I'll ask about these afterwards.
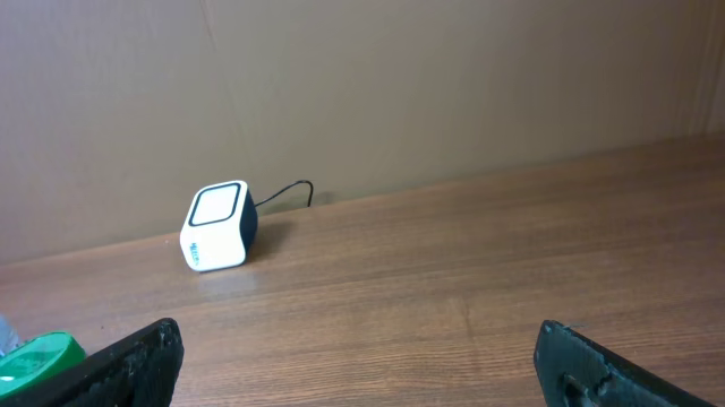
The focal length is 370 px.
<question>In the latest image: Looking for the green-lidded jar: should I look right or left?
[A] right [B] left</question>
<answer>B</answer>
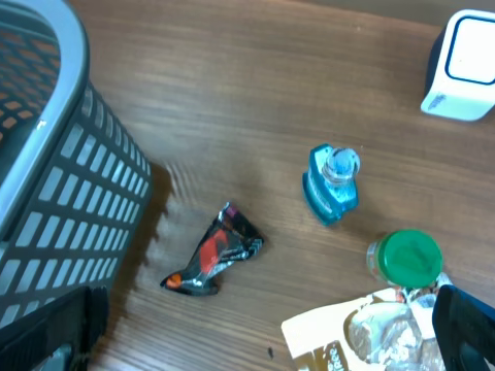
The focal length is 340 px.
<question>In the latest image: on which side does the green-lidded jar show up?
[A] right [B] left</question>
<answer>A</answer>
